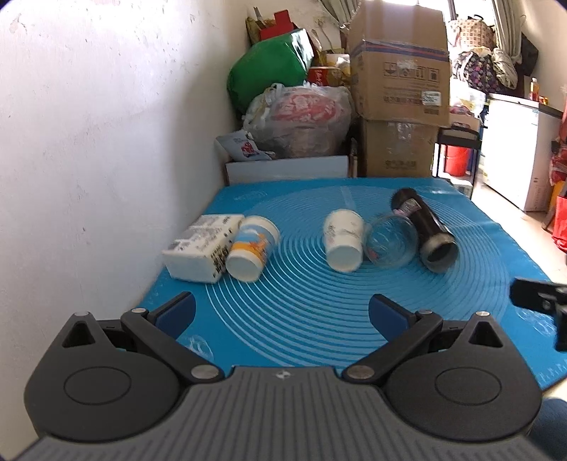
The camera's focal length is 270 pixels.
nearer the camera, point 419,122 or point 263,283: point 263,283
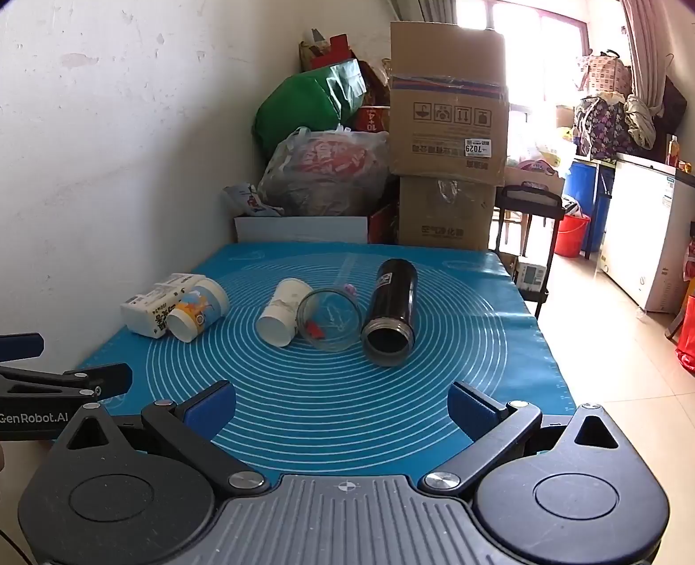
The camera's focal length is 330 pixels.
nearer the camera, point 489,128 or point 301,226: point 489,128
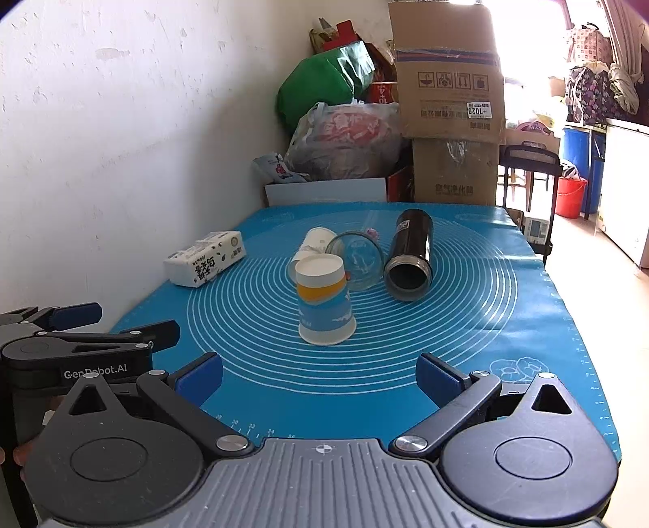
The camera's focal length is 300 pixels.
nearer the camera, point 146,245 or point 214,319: point 214,319
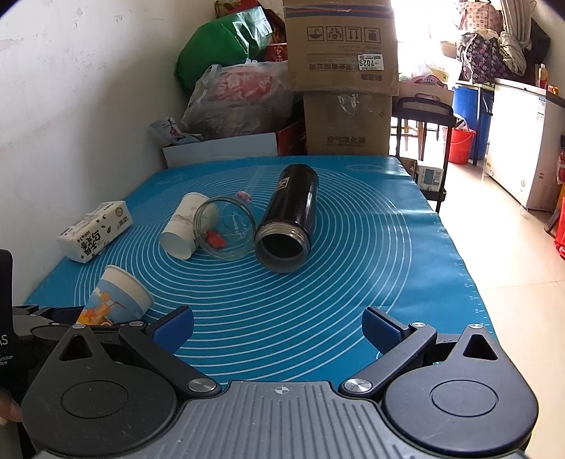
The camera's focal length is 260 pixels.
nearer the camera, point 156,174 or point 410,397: point 410,397
